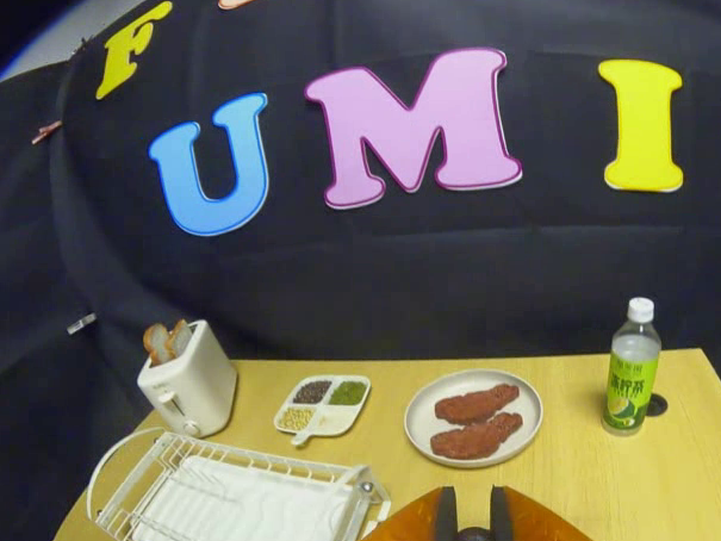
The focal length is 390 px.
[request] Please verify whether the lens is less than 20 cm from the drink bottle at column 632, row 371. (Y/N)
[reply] N
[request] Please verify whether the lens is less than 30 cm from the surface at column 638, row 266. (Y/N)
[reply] N
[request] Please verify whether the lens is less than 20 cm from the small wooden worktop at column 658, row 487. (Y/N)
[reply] N
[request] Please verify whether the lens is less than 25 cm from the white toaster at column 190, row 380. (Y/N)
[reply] N
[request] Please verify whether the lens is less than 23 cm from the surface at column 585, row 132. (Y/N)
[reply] N
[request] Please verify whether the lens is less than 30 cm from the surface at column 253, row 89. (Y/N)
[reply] N
